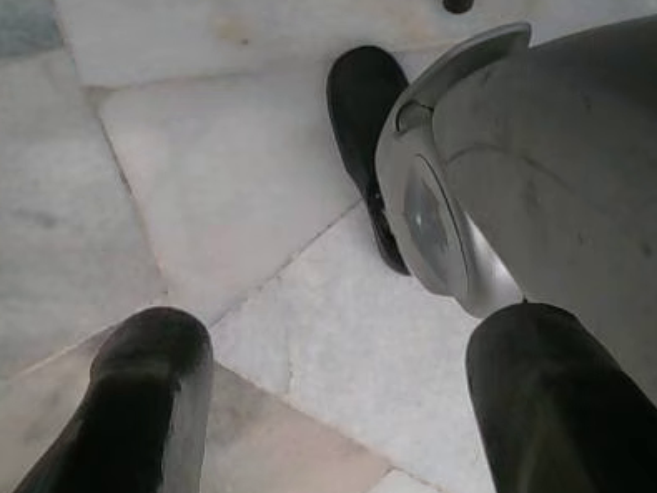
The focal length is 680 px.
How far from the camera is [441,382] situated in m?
0.626

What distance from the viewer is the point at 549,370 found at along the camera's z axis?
0.262 ft

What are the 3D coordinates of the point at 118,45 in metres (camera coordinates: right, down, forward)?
(-0.180, -0.170, 0.579)

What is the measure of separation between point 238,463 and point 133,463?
2.055 feet

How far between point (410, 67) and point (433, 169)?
34.0 centimetres

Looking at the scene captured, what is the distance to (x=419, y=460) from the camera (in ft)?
2.113

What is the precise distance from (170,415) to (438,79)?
0.234 meters

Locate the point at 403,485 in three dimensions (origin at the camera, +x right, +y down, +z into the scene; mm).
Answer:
(74, 238, 651)

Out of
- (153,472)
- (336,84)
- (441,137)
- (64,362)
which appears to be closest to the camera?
(153,472)

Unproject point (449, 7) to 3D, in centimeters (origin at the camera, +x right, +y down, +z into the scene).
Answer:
(9.7, -19.1, 56.4)

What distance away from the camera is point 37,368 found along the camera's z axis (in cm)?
63.8

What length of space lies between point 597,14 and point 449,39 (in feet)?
0.397

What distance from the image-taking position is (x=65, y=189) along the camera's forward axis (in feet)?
1.973

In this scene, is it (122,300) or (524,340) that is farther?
(122,300)

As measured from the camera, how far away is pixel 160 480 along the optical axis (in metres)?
0.066

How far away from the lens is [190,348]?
0.302 feet

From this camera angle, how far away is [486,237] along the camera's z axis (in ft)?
0.680

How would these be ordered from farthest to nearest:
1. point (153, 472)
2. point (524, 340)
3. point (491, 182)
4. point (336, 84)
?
1. point (336, 84)
2. point (491, 182)
3. point (524, 340)
4. point (153, 472)

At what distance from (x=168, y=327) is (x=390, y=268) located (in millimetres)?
520

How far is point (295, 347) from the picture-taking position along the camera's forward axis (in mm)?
627

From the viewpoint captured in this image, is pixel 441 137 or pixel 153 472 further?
pixel 441 137

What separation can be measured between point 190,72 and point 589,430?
0.560 m

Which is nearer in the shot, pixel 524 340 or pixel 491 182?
pixel 524 340
